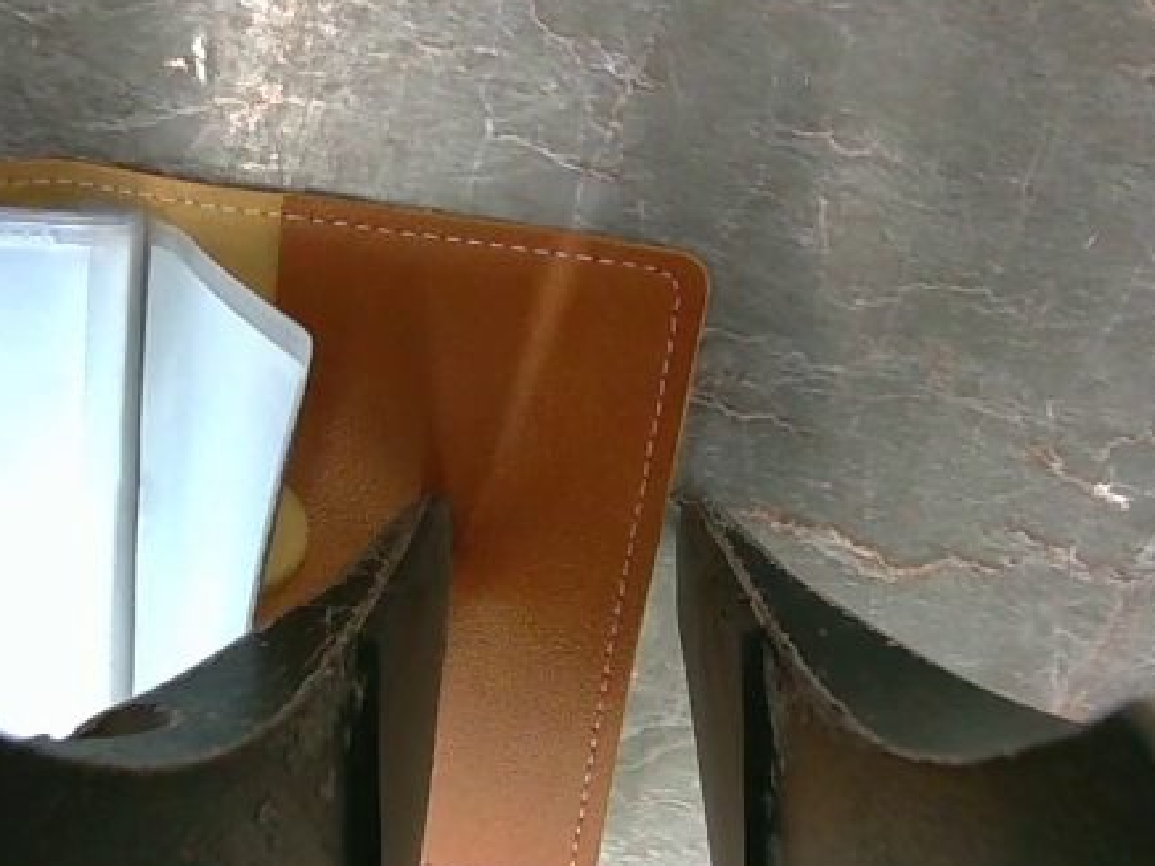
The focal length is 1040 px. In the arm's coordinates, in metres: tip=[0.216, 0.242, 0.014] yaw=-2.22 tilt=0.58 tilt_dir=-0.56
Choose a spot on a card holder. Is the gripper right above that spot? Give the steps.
Card holder: pixel (502, 369)
Going straight down, the gripper lands at: (562, 506)
Gap right in the image ~ -0.009 m
Gap up in the image ~ 0.021 m
Image right, in the arm's axes = (cos(yaw), sin(yaw)) = (cos(-2.22), sin(-2.22)) = (-0.605, -0.797)
Image up, in the arm's axes = (-sin(yaw), cos(yaw)) = (0.797, -0.605)
Move = gap right * image right + gap up * image up = -0.009 * (-0.605, -0.797) + 0.021 * (0.797, -0.605) = (0.022, -0.006) m
Goal = tip + move = (0.216, 0.242) + (0.022, -0.006) = (0.238, 0.236) m
Distance to move = sqrt(0.022**2 + (-0.006)**2) = 0.023 m
Lined up (within 0.02 m)? 0.023 >= 0.02, so no
